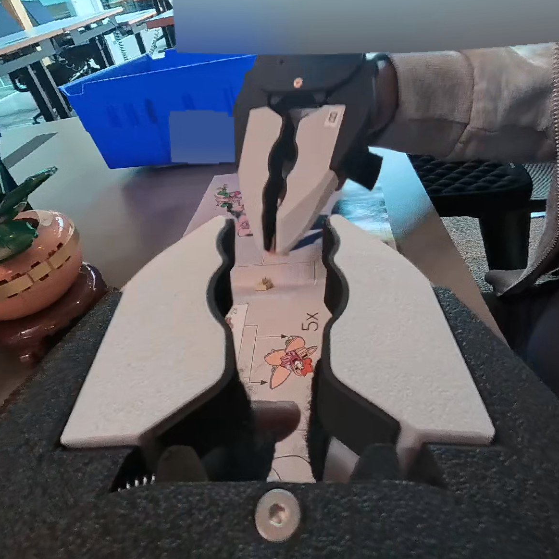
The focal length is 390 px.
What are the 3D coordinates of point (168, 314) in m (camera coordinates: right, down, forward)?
(-0.025, 0.007, 0.088)

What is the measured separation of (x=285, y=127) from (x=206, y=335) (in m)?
0.180

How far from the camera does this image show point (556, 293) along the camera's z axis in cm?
28.7

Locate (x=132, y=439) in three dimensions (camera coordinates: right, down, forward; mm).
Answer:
(-24, 25, 65)

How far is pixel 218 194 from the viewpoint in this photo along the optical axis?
0.386 meters

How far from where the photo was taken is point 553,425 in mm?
66

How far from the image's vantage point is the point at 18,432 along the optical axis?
0.217 ft

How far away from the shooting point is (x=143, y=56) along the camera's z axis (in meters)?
0.531

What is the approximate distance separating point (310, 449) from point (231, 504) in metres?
0.136

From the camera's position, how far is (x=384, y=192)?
1.089 feet

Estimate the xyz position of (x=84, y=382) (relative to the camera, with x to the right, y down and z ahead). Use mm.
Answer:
(-36, 19, 74)

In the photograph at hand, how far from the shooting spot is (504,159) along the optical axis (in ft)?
1.000

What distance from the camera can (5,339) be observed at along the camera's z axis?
0.243m

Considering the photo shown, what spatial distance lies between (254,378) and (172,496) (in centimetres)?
16.0

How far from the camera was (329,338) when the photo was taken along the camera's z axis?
82mm
